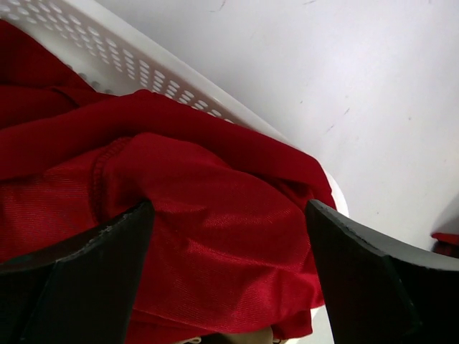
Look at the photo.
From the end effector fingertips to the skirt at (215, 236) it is 2 cm.
